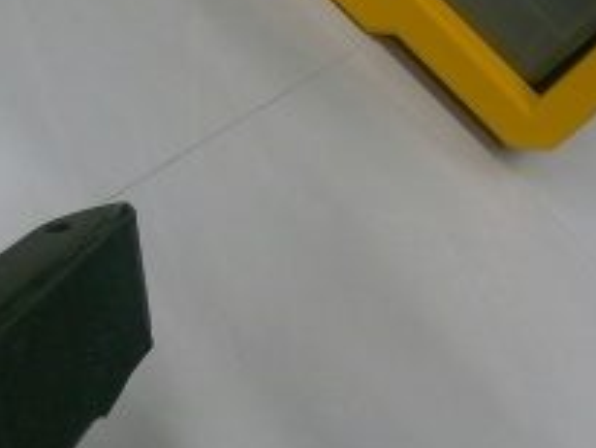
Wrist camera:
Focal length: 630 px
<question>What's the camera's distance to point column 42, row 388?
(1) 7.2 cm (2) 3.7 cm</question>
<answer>1</answer>
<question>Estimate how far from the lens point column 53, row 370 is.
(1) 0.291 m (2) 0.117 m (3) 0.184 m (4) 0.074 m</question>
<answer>4</answer>
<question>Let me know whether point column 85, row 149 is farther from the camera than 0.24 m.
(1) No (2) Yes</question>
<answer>1</answer>
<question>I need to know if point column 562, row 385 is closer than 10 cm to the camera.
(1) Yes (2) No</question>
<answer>2</answer>
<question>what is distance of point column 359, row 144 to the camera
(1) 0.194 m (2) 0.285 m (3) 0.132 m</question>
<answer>1</answer>
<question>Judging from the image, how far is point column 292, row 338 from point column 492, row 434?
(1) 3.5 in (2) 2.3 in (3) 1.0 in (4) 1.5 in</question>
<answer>2</answer>
